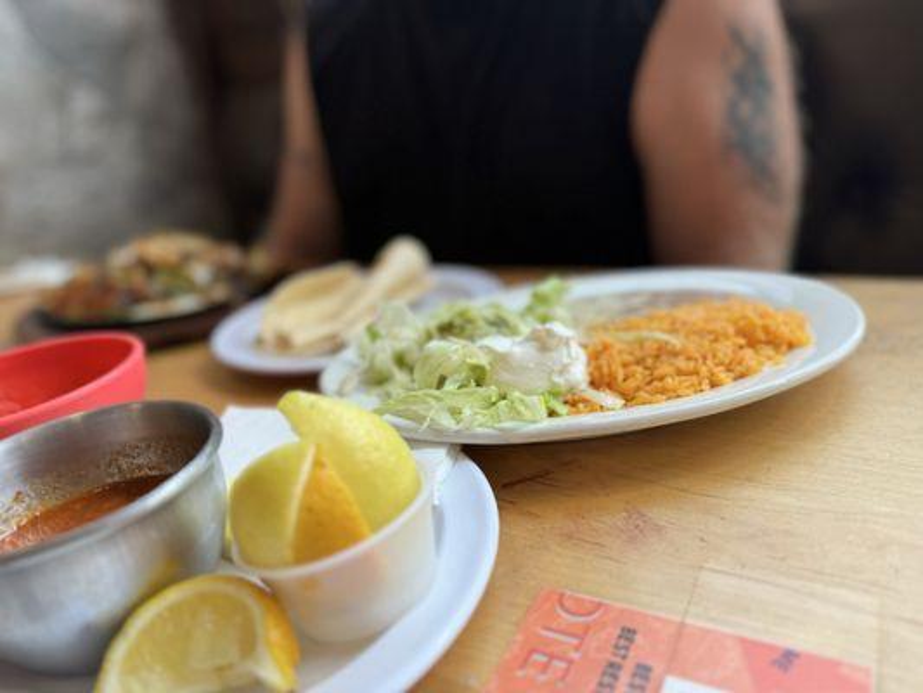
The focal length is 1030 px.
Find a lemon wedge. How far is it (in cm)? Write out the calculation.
Pixel: (357, 453)
Edges: (296, 392), (407, 505)
Size in the image = sqrt((407 - 296)^2 + (505 - 392)^2) = 158 px
Actual size ≈ 5.7 cm
Depth = focal length * actual size / size in the image = 1030 * 5.7 / 158 = 37.2 cm
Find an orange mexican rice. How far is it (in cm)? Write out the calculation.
Pixel: (688, 349)
Edges: (589, 369), (806, 324)
Size in the image = sqrt((806 - 589)^2 + (369 - 324)^2) = 222 px
Actual size ≈ 10.3 cm
Depth = focal length * actual size / size in the image = 1030 * 10.3 / 222 = 47.8 cm
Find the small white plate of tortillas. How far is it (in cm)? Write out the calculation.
Pixel: (336, 309)
Edges: (212, 350), (492, 274)
Size in the image = sqrt((492 - 212)^2 + (350 - 274)^2) = 290 px
Actual size ≈ 18.5 cm
Depth = focal length * actual size / size in the image = 1030 * 18.5 / 290 = 65.7 cm
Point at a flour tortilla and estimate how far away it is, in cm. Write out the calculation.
Pixel: (309, 309)
Edges: (265, 347), (357, 265)
Size in the image = sqrt((357 - 265)^2 + (347 - 265)^2) = 123 px
Actual size ≈ 7.7 cm
Depth = focal length * actual size / size in the image = 1030 * 7.7 / 123 = 64.5 cm
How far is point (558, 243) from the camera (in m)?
0.870
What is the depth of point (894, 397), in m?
0.468
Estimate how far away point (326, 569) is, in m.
0.342
